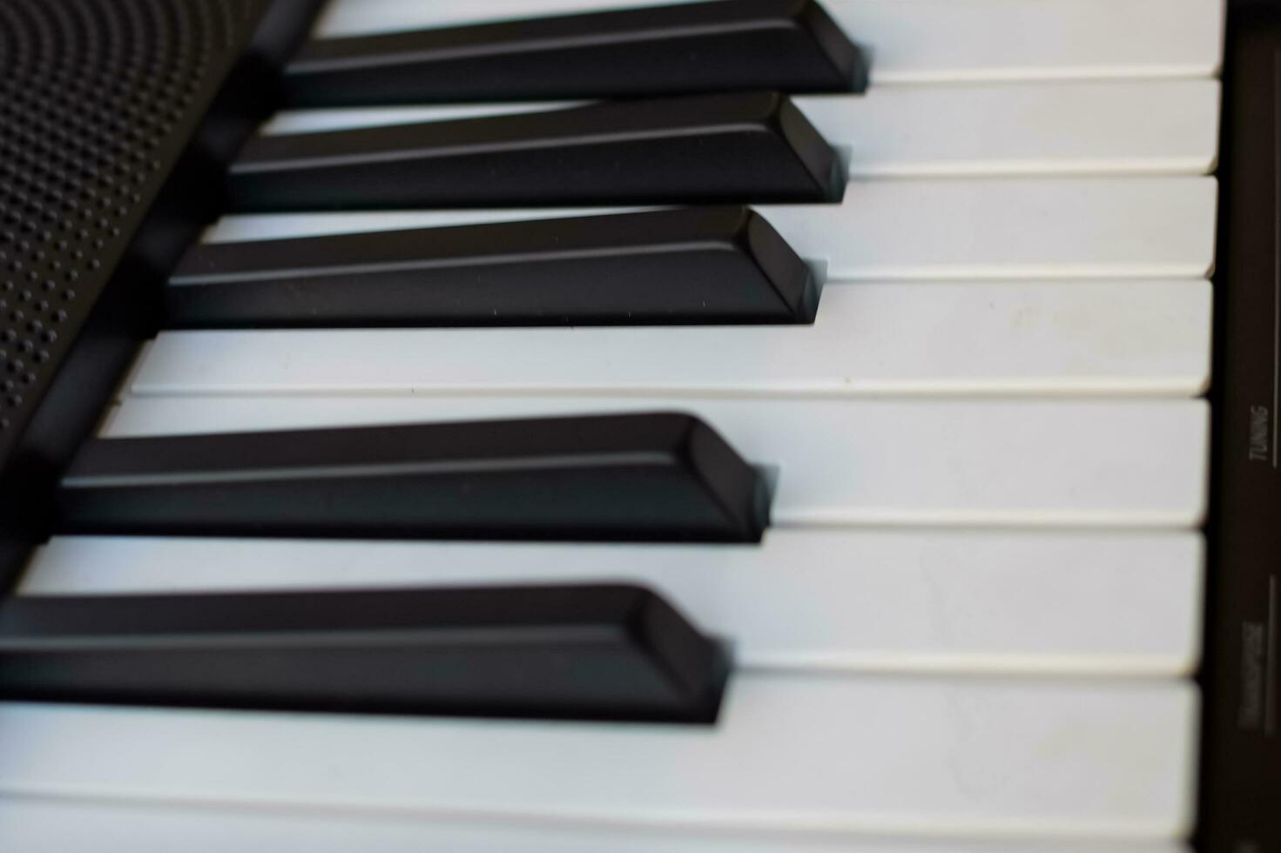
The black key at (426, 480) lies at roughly 26.7 centimetres from the camera.
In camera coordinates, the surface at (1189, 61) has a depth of 30.6 centimetres.
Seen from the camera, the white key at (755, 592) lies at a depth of 25.7 centimetres.
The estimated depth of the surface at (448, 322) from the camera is 29.7 centimetres.
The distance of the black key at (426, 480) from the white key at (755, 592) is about 4.1 centimetres.
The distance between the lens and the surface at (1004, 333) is 27.7 centimetres.
